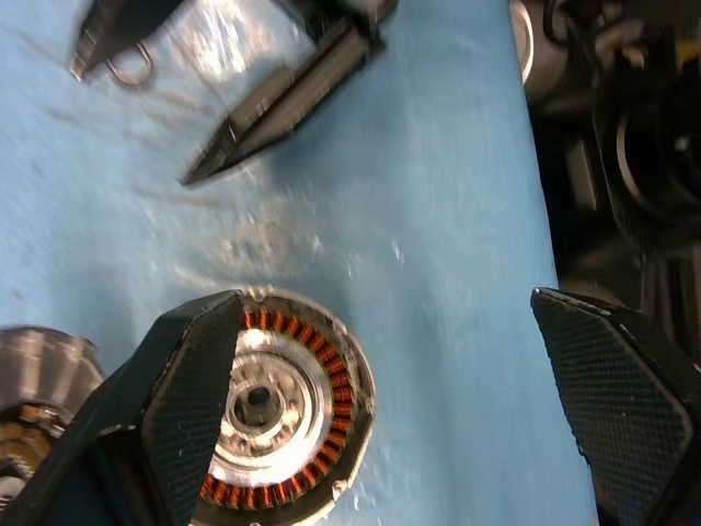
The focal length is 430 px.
Point 547,321 or point 238,250, which one's closer?
Point 547,321, I think.
Distance of point 65,145 from the lens?
Point 65,145 sits about 186 millimetres away.
Give me the depth of point 335,42.
I'd say 149 millimetres.
what is distance of point 272,100 to the camera
Close to 151 millimetres.
How far do you reckon point 335,42 is from point 65,145?
Close to 128 millimetres.
From where this photo was taken, how far away is point 503,445?
I'd say 211 millimetres.
Estimate the real-world distance between point 336,379 and point 547,321.
94 millimetres
